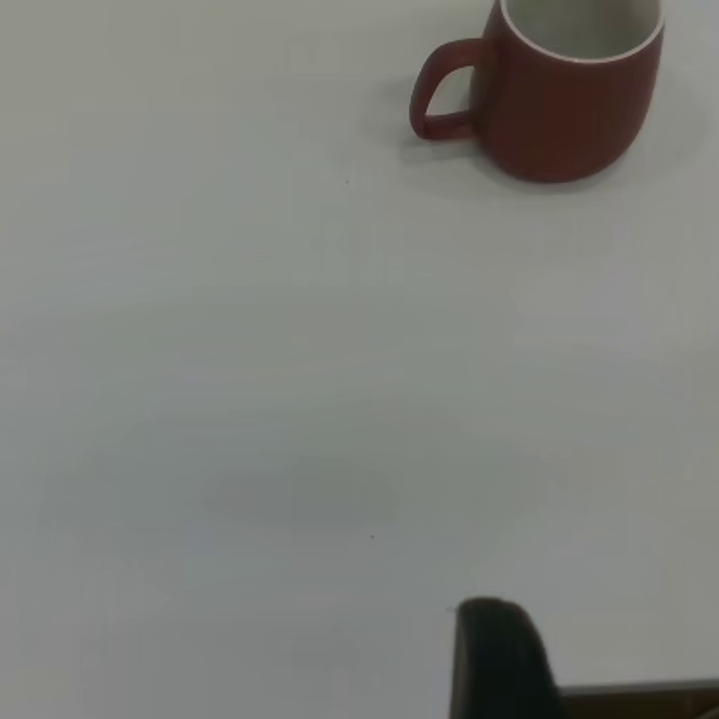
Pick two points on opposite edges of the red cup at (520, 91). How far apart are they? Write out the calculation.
Physical span ≈ 11.5 cm
Endpoints: (413, 91), (651, 91)
Apparent span = 651 − 413 = 238 px
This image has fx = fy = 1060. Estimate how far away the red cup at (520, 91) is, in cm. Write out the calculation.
Depth = focal length × physical span ÷ apparent span = 1060 × 11.5 ÷ 238 = 51.2 cm
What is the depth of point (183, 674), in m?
0.466
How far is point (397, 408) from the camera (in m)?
0.518
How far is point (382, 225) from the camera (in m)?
0.563
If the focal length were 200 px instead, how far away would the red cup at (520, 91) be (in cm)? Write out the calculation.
Depth = focal length × physical span ÷ apparent span = 200 × 11.5 ÷ 238 = 9.7 cm
